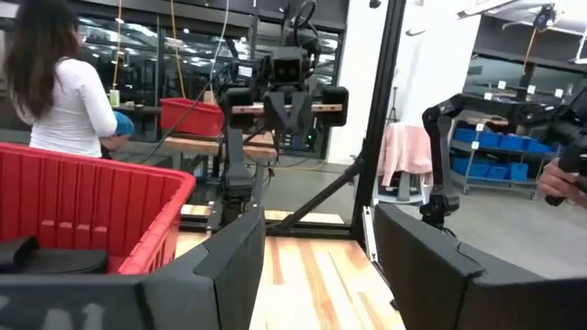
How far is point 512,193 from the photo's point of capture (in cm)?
539.9

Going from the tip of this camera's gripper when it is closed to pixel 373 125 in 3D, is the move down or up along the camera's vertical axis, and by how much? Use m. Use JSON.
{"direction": "up", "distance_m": 0.134}

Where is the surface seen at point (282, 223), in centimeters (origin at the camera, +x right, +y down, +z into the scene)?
(-3.8, 15.5, 83.7)

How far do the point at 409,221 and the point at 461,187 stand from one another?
19.175ft

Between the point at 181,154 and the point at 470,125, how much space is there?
5202mm

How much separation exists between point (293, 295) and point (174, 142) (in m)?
1.686

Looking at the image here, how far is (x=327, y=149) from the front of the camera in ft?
18.703

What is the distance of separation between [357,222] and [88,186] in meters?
0.660

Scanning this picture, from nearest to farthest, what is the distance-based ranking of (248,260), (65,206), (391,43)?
(248,260)
(65,206)
(391,43)

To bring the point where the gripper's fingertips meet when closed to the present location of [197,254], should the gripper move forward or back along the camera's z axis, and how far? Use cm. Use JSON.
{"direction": "back", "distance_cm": 4.1}

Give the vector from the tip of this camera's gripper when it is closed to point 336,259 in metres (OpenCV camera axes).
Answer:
(0.092, 0.212, 0.636)

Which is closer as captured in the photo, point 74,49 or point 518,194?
point 74,49

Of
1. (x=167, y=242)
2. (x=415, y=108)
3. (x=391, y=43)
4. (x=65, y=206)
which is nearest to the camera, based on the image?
(x=167, y=242)

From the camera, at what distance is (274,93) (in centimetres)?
44.4

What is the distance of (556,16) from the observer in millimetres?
4719

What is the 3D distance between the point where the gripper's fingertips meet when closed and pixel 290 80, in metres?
0.379

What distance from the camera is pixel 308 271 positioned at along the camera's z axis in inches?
26.73

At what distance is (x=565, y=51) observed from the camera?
4.984m

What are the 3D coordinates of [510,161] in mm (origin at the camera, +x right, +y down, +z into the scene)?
(3790, -111, 5180)

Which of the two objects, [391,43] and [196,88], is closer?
[391,43]

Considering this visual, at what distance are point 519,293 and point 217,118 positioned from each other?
235.9cm

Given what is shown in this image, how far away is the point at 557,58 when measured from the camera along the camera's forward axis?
501.1 centimetres

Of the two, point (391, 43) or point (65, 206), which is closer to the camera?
point (65, 206)

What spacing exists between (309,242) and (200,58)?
4683 mm

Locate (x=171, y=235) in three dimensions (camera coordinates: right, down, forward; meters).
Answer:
(-0.205, 0.111, 0.489)

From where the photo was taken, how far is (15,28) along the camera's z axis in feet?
3.971

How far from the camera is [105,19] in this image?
4.497 meters
